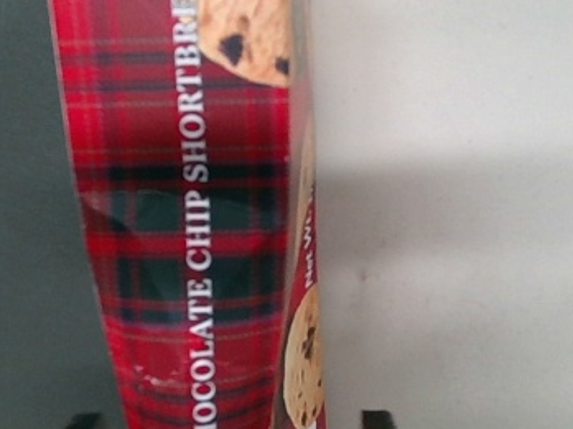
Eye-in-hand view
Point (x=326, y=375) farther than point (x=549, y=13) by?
4.0 centimeters.

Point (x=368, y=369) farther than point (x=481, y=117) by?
2.9 centimeters.

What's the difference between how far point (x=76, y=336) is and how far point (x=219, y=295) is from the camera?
11.8 centimeters.

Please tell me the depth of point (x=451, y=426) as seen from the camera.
22.4 centimeters.

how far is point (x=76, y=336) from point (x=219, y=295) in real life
13.7 centimeters.

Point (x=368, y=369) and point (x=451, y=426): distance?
3.8 centimeters.

